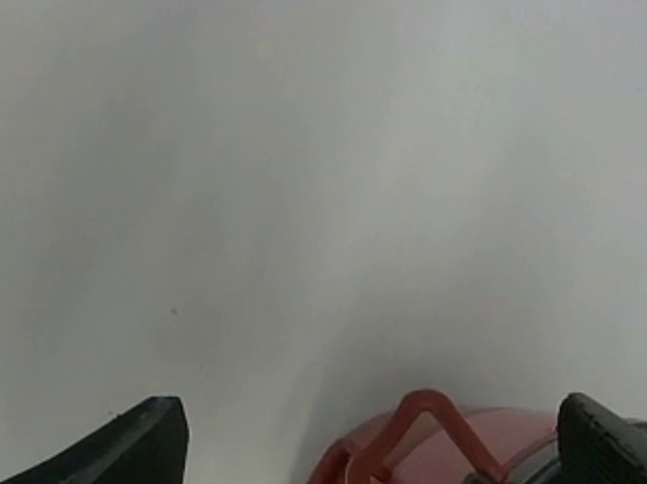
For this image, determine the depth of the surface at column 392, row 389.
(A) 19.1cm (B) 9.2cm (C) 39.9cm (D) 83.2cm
(C)
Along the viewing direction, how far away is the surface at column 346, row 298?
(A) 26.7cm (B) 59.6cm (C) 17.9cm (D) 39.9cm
(D)
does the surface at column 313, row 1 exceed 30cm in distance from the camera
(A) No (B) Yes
(B)
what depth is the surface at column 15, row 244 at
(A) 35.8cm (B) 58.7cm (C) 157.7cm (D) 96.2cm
(A)
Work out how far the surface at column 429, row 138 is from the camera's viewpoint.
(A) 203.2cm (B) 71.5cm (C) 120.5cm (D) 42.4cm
(D)
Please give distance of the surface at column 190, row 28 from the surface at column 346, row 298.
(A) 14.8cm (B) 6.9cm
(A)
